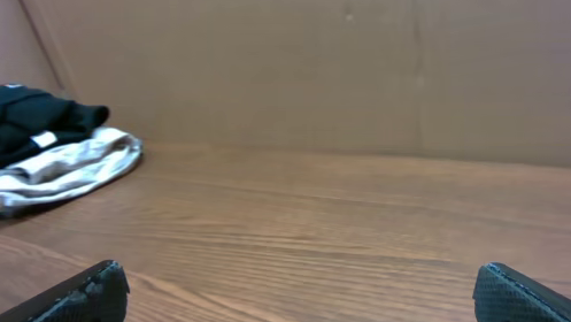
(1) Depth ordering question: the surface at x=269, y=312 in front of the surface at x=408, y=73 relative to the camera?
Solution: Yes
(2) Relative to the camera, is the surface at x=282, y=89 farther off than the surface at x=49, y=86?
Solution: No
(3) Looking at this photo, what's the depth of the surface at x=202, y=156 in cm?
Solution: 75.9
(4) Range to the surface at x=223, y=276 in cm?
Solution: 41.7
(5) Could you estimate how far the surface at x=72, y=151 is from the camera in cm?
Solution: 66.3
